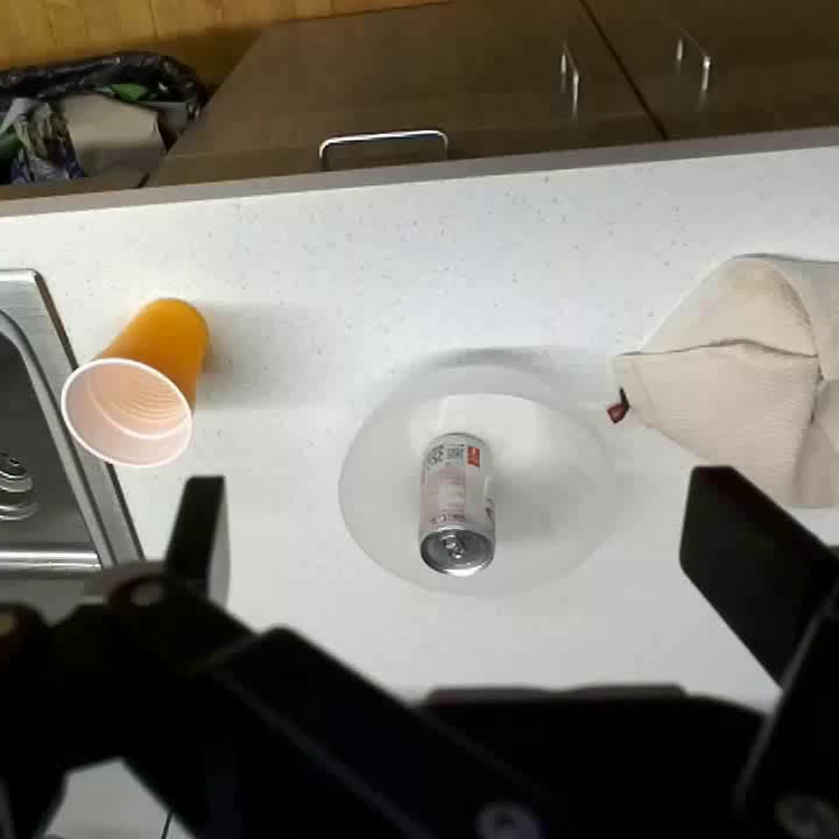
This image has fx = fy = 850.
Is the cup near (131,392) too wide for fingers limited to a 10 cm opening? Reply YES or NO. NO.
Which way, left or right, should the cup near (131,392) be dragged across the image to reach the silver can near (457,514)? Right.
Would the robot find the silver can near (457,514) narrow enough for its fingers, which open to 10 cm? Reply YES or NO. YES.
